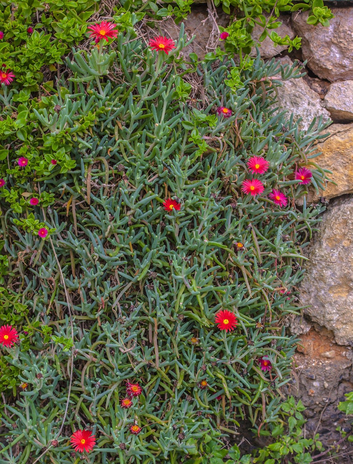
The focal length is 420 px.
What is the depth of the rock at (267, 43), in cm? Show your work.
Edges: (253, 39), (290, 25)
Real size ~ 21.4 cm
Size in pixels = sqrt((290 - 253)**2 + (39 - 25)**2) = 40 px
Depth = focal length * real size / size in pixels = 420 * 21.4 / 40 = 224.7 cm
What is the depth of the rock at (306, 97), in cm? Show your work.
Edges: (279, 58), (327, 120)
Real size ~ 42.4 cm
Size in pixels = sqrt((327 - 279)**2 + (120 - 58)**2) = 78 px
Depth = focal length * real size / size in pixels = 420 * 42.4 / 78 = 228.3 cm
